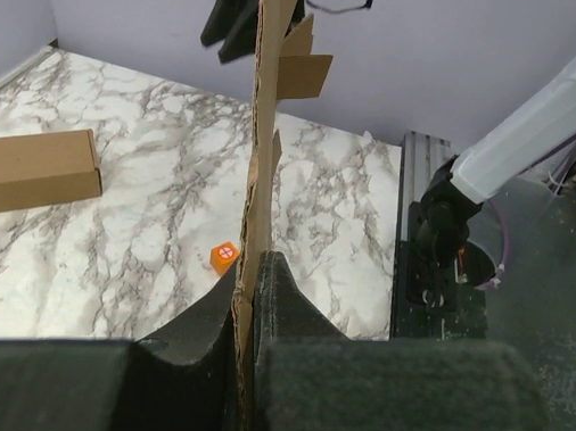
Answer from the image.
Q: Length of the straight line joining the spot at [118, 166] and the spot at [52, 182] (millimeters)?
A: Taking depth into account, the spot at [118, 166] and the spot at [52, 182] are 115 millimeters apart.
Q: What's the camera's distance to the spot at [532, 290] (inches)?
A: The camera sees the spot at [532, 290] at a depth of 26.3 inches.
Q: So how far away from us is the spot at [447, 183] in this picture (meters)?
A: The spot at [447, 183] appears at a camera distance of 0.569 meters.
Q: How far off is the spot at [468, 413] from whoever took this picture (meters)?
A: The camera sees the spot at [468, 413] at a depth of 0.031 meters.
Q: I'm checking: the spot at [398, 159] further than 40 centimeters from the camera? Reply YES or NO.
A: YES.
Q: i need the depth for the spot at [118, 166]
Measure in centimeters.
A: In camera coordinates, the spot at [118, 166] has a depth of 68.1 centimeters.
